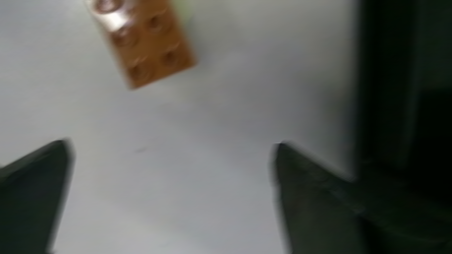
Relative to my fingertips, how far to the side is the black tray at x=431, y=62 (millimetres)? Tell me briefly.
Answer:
Something like 131 mm to the right.
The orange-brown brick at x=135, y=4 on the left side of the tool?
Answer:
Yes
